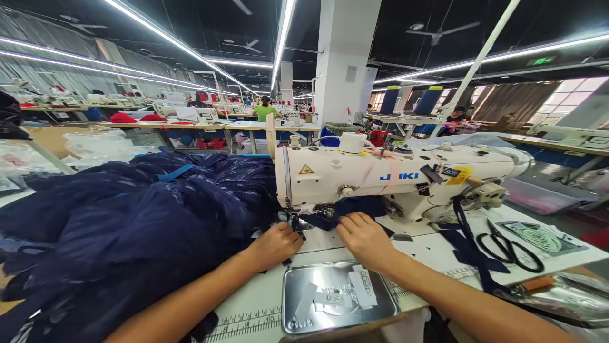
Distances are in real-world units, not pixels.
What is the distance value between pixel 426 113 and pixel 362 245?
0.619 m

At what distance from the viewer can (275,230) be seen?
269 millimetres

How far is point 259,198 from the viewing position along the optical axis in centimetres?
35.1

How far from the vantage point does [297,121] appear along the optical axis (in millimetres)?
1882

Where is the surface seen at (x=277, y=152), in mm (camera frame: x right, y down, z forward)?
(-51, -38, 223)

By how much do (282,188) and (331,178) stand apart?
0.241 ft

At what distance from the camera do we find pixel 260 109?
262.8cm

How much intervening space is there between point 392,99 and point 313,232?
1.882 feet

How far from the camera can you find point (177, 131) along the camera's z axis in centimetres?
187.3

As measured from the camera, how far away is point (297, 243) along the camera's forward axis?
0.274 meters

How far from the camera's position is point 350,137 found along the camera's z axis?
0.801 feet

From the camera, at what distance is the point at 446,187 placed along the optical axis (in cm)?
28.0

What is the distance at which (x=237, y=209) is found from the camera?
25.4cm

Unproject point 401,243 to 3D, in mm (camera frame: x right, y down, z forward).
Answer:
(194, 208, 328)

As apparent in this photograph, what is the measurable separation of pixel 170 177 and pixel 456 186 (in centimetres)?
57.0

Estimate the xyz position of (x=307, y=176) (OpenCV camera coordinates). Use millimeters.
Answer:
(-7, 9, 211)
